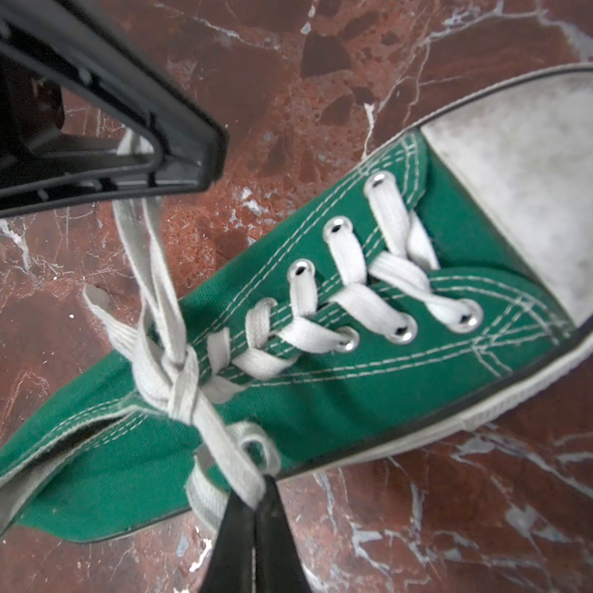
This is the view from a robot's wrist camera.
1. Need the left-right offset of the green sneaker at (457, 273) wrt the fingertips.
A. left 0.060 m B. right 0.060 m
B. right 0.060 m
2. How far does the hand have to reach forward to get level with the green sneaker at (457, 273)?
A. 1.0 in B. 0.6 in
A. 1.0 in
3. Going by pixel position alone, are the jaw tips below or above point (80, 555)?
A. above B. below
A. above
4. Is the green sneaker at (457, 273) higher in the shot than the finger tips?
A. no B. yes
B. yes
